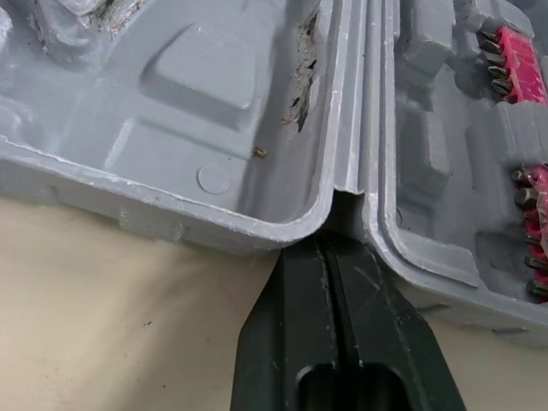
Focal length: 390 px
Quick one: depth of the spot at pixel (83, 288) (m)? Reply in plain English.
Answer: Looking through the camera, the spot at pixel (83, 288) is about 0.084 m away.
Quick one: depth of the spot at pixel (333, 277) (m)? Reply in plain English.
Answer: Looking through the camera, the spot at pixel (333, 277) is about 0.072 m away.
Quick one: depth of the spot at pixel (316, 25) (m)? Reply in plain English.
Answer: Looking through the camera, the spot at pixel (316, 25) is about 0.112 m away.
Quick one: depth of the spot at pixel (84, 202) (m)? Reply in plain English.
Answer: Looking through the camera, the spot at pixel (84, 202) is about 0.070 m away.
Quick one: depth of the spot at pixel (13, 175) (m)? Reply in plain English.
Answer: Looking through the camera, the spot at pixel (13, 175) is about 0.065 m away.
